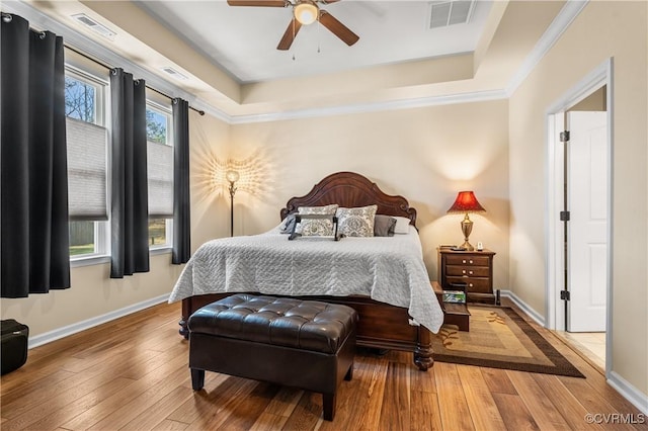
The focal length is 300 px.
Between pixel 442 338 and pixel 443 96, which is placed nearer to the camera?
pixel 442 338

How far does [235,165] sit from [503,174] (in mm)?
4001

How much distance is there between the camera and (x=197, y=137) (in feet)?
14.2

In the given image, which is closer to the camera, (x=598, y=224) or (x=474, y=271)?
(x=598, y=224)

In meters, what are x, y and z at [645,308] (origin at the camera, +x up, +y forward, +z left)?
(-0.51, 1.66, -1.75)

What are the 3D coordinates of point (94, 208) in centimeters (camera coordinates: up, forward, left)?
(6, 287, 217)

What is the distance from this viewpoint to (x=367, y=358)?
228 centimetres

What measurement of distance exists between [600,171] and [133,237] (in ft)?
14.6

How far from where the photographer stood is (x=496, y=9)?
2.65 metres

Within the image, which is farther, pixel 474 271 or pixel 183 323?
pixel 474 271

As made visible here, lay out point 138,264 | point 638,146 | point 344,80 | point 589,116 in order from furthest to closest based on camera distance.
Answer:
point 344,80, point 138,264, point 589,116, point 638,146

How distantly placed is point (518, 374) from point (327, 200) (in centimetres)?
301

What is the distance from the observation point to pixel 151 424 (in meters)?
1.55

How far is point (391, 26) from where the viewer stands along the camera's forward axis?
121 inches

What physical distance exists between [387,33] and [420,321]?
2.89 meters

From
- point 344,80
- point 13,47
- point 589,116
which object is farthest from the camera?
point 344,80

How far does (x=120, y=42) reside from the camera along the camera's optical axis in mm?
2852

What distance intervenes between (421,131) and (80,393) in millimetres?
4346

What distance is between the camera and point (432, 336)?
2.67m

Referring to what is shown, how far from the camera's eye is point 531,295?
127 inches

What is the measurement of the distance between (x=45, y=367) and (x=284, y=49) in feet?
10.3

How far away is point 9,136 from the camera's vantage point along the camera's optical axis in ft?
7.16

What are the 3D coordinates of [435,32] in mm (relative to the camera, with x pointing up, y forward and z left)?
(1911, 3174, -1170)
